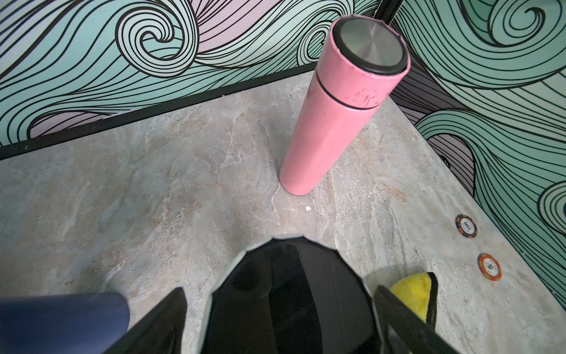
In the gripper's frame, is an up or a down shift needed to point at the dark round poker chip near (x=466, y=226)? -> down
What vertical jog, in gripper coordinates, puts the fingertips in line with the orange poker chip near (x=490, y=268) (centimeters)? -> down by 18.9 centimeters
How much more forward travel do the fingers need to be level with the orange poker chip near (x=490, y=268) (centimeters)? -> around 17.5 centimeters
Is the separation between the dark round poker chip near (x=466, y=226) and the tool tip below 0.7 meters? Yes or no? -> yes
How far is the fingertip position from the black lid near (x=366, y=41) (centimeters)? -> around 16.1 centimeters
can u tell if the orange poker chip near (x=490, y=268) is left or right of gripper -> right
